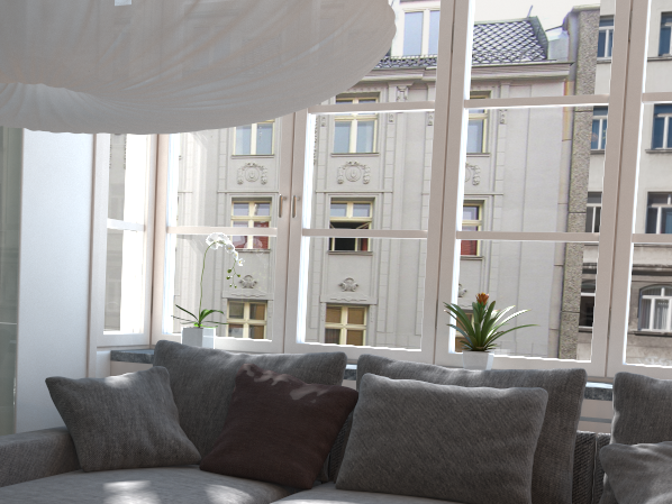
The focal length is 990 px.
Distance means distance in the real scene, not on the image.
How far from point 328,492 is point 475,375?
68 centimetres

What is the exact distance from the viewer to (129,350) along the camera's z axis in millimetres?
4395

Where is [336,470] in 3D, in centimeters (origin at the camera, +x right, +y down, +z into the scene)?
(0, 78, 351)

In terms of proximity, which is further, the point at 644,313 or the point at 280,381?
the point at 644,313

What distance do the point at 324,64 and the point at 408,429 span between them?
1.67 metres

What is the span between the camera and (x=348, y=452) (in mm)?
3327

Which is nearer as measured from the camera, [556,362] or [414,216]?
[556,362]

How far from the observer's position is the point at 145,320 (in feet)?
15.1

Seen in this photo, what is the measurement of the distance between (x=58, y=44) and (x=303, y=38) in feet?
1.37

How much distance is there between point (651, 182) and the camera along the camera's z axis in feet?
188

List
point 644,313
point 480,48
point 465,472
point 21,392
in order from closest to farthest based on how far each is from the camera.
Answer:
point 465,472, point 21,392, point 644,313, point 480,48

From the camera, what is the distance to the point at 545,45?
195ft

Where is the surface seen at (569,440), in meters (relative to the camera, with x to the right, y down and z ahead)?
(0.78, 0.63, 3.28)

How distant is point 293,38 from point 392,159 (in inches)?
2431

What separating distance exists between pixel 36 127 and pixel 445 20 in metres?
2.27

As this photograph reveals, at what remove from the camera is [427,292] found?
4.16 metres

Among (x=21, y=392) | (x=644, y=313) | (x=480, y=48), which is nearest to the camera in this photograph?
(x=21, y=392)

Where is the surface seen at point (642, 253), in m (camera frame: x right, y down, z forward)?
(17.23, 0.14, 57.15)

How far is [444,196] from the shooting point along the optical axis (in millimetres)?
4177

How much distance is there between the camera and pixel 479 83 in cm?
6110

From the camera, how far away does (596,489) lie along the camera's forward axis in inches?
130

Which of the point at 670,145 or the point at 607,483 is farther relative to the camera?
the point at 670,145

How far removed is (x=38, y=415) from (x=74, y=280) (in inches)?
23.2
